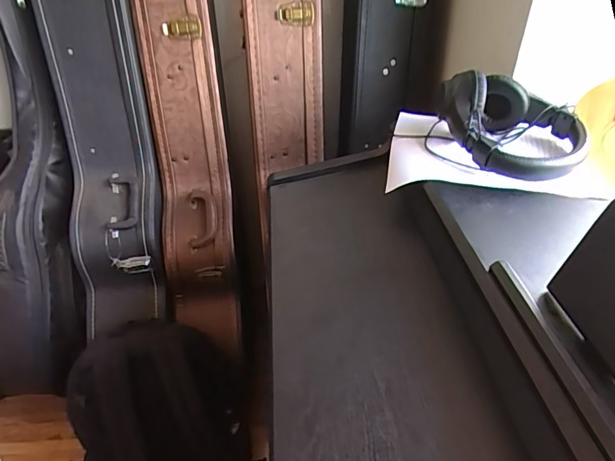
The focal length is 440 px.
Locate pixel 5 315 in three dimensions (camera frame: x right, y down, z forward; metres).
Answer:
(-0.677, 0.191, 0.982)

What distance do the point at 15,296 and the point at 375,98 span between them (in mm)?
929

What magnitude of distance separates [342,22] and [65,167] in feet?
2.473

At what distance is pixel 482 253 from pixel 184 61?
0.792 m

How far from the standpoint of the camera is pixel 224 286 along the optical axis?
3.364 ft

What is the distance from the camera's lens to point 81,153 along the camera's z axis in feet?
3.226

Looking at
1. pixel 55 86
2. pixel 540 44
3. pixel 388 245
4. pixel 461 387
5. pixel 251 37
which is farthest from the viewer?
pixel 251 37

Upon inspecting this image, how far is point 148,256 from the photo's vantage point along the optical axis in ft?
3.098

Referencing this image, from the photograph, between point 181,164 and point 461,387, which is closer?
point 461,387

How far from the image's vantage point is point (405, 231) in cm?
55.1

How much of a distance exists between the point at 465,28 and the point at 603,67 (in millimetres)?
348

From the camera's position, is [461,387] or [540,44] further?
[540,44]

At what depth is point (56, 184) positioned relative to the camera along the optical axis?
39.01 inches

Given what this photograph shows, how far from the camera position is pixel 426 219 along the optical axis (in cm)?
53.8

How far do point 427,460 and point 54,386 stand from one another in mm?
990

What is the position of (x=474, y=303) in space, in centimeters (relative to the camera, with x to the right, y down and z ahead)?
(15.8, 6.9, 41.4)

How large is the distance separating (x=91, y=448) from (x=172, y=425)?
16.5 cm

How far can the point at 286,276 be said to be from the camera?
1.780 feet

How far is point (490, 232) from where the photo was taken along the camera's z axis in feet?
1.492

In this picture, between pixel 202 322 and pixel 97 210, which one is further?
pixel 202 322

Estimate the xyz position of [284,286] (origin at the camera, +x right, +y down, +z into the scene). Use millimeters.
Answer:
(-27, 68, 529)

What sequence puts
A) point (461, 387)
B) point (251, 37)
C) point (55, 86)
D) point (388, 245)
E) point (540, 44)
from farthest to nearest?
point (251, 37)
point (55, 86)
point (540, 44)
point (388, 245)
point (461, 387)

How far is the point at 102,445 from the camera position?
91.7 centimetres
